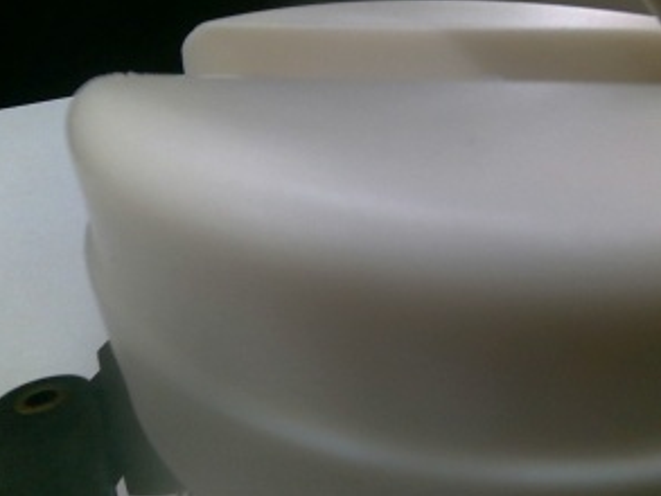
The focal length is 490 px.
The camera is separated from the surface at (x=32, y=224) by 24 centimetres.
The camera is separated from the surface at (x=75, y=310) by 19 centimetres.
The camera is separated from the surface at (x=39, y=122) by 35 centimetres.
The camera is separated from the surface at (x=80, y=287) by 20 centimetres.
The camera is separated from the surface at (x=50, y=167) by 29 centimetres.
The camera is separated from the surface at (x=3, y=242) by 23 centimetres.
